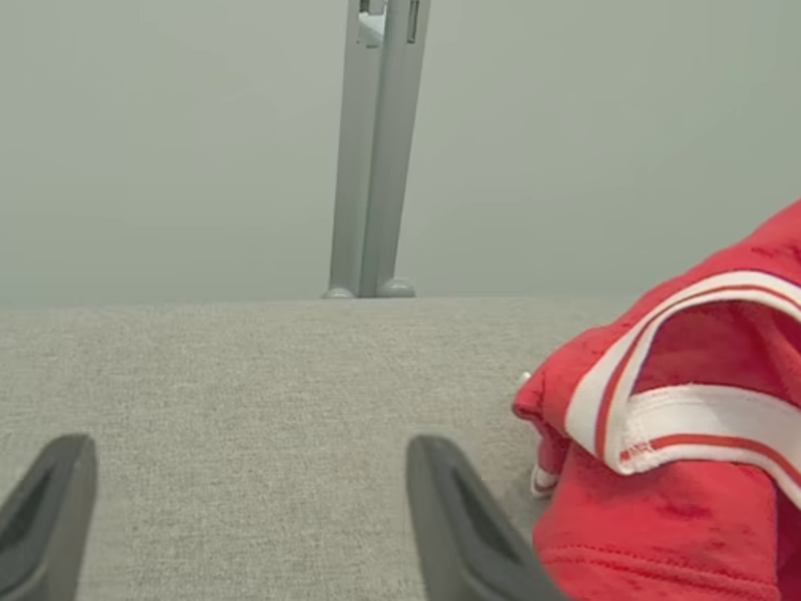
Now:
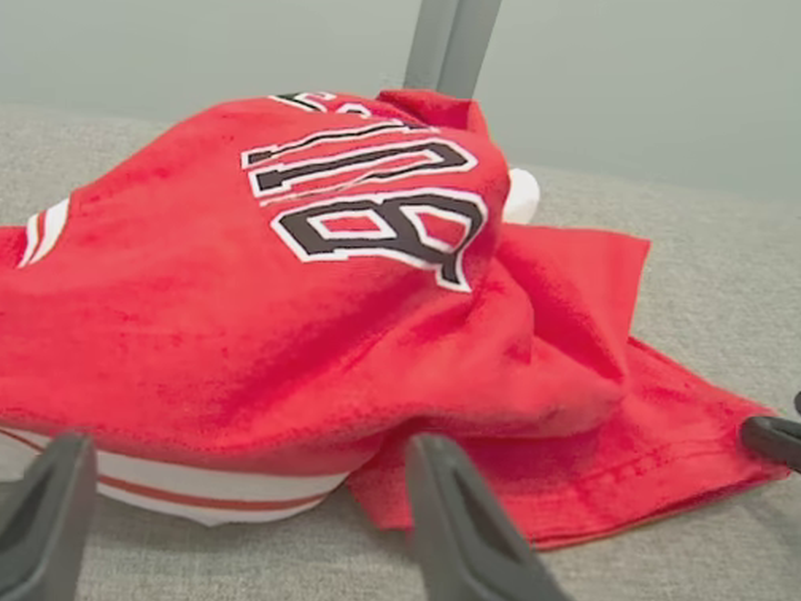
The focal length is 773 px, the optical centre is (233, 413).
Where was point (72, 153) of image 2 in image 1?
[19, 362]
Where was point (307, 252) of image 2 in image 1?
moved
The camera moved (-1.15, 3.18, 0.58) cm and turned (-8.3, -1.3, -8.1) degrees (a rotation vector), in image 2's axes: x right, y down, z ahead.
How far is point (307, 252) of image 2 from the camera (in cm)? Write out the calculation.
In image 1: it moved, so can't triangulate
Depth ~ 19.2 cm
